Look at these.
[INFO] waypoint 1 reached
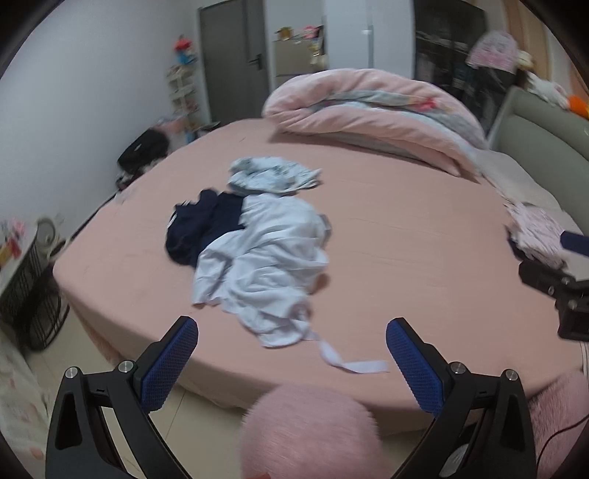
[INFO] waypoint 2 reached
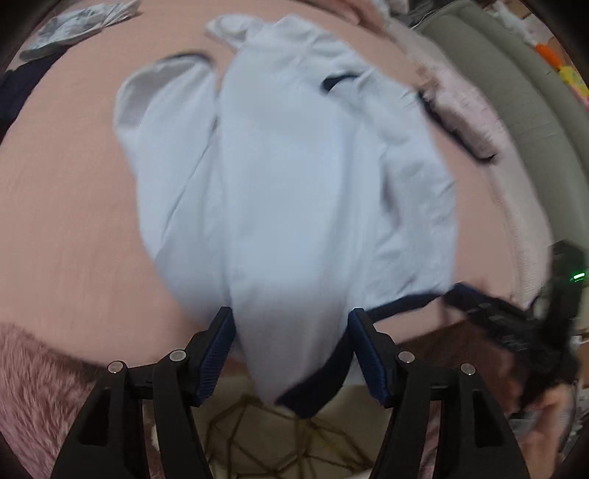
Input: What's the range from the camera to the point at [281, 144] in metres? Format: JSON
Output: {"value_m": 0.144}
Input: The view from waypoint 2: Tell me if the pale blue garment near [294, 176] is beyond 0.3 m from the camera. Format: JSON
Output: {"value": false}
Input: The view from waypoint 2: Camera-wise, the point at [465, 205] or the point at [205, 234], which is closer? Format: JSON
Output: {"value": "point at [205, 234]"}
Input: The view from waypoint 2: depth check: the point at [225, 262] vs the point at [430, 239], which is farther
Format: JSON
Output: {"value": "point at [430, 239]"}
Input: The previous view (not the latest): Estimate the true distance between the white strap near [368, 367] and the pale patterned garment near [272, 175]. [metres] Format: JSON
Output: {"value_m": 0.514}
